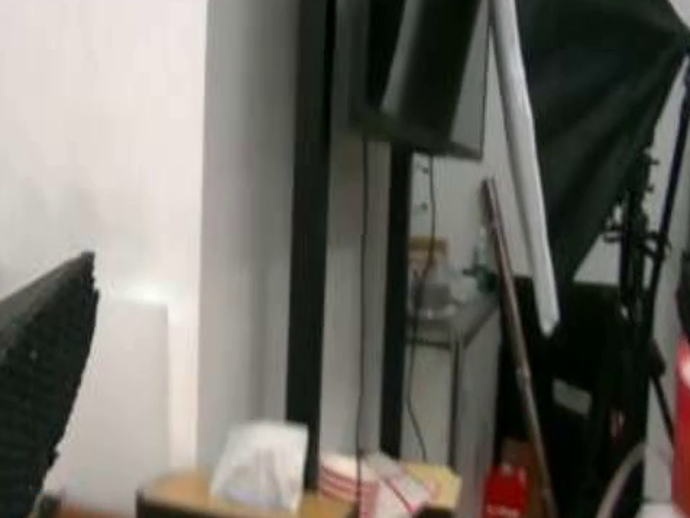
the surface at (478, 427) camera depth (m): 2.36
camera range to the surface at (551, 255) (m): 1.25
3D dist the surface at (417, 475) to the surface at (420, 514) (m): 0.09
depth reading for the surface at (632, 45) (m): 1.28
straight-line distance the surface at (551, 255) to the surface at (122, 447) (m): 0.77
